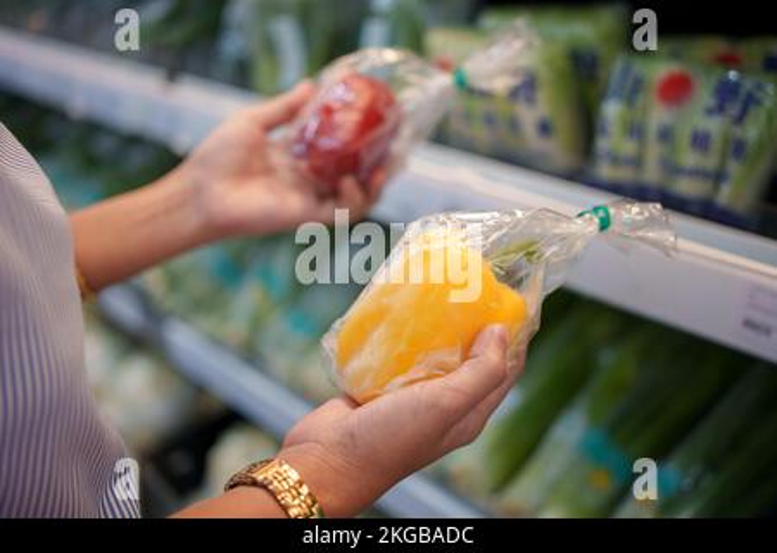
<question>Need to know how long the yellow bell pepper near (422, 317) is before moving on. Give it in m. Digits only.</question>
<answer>0.11</answer>
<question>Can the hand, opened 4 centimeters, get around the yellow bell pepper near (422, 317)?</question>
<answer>no</answer>
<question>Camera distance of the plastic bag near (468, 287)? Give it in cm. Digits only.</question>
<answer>72</answer>
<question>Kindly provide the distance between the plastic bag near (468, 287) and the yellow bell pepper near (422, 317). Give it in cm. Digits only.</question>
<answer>3</answer>
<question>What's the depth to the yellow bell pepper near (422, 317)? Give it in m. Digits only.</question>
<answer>0.72</answer>
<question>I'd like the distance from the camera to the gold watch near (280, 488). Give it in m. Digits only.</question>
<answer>0.69</answer>
